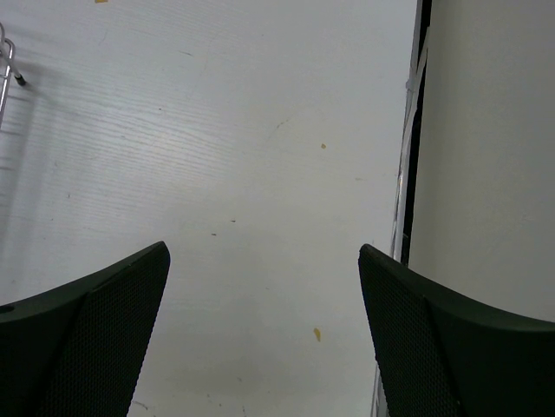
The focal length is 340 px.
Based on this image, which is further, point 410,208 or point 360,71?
point 410,208

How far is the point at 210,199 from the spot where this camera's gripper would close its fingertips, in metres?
0.184

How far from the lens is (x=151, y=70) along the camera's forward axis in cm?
31.1

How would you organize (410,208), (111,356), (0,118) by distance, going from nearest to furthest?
1. (111,356)
2. (0,118)
3. (410,208)

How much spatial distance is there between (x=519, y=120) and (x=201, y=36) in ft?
0.993

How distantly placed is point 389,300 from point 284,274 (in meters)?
0.234

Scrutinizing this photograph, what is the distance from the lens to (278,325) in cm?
33.4

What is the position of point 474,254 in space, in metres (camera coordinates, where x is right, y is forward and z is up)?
(0.190, 0.325, -0.040)

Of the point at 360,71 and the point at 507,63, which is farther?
the point at 360,71

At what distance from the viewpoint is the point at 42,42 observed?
287mm

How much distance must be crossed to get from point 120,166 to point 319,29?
0.248 meters

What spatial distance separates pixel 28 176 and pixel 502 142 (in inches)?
16.52

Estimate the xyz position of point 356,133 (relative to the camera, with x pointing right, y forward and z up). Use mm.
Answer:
(86, 368, 87)

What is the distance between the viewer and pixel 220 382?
31.6 centimetres

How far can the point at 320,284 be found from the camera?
1.143ft

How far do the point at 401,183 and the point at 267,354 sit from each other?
0.764 feet

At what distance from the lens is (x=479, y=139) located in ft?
1.107

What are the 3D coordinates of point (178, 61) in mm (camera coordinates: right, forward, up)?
(-94, 319, 144)

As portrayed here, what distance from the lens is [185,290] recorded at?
31.1 cm

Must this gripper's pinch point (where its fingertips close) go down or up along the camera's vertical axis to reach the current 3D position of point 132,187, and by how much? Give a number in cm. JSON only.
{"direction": "up", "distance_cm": 4.0}

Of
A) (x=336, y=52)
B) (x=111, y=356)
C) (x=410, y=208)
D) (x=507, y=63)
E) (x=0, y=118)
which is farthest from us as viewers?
(x=410, y=208)

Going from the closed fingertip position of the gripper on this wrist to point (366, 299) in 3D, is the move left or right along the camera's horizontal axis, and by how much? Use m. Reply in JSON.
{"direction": "right", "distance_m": 0.042}

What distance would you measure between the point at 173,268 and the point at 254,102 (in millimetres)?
178

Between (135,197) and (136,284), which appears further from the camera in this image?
(135,197)

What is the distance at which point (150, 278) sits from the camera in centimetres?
12.6

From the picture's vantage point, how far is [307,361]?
0.341m

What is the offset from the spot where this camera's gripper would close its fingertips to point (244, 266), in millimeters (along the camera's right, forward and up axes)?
(-26, 178, -34)
